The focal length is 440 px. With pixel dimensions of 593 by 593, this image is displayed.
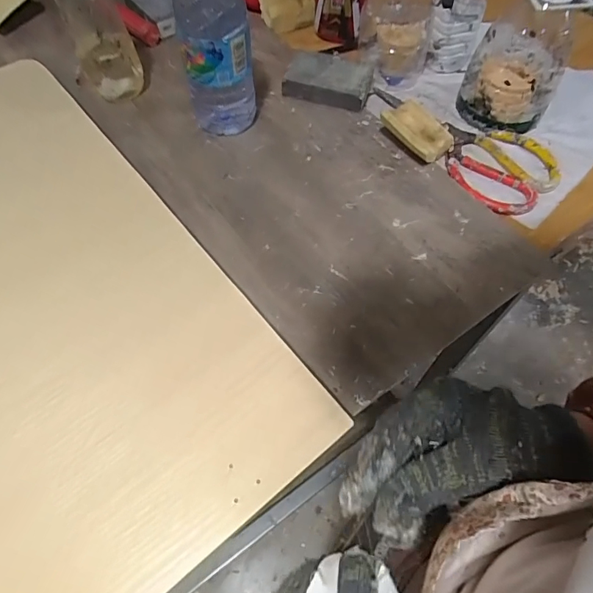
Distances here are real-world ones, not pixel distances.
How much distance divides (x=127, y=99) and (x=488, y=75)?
1.344 ft

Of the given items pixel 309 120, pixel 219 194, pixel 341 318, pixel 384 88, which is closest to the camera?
pixel 341 318

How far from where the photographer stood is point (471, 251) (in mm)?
408

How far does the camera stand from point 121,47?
46.1cm

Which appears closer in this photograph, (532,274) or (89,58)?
(532,274)

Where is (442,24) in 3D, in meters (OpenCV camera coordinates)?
(0.175, -0.327, 0.508)

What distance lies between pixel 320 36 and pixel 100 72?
0.295m

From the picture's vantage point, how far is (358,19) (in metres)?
0.563

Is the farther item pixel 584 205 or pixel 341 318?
pixel 584 205

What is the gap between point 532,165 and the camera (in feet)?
1.549

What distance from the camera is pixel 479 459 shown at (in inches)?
9.29

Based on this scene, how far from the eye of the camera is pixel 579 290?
1.367 meters

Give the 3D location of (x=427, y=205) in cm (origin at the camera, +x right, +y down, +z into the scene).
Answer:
(13.2, -9.2, 43.3)

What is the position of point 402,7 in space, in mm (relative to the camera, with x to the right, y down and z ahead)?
(122, -332, 485)

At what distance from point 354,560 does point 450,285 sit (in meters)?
0.241

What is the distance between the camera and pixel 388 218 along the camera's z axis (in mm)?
428

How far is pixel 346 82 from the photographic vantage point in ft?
1.636

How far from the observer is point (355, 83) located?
496mm

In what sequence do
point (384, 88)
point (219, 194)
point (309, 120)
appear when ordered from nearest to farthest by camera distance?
point (219, 194) < point (309, 120) < point (384, 88)

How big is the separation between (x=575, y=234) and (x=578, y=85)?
0.232 meters

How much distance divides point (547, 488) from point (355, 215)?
290 millimetres

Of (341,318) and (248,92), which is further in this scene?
(248,92)

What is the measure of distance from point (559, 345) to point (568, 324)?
3.02 inches
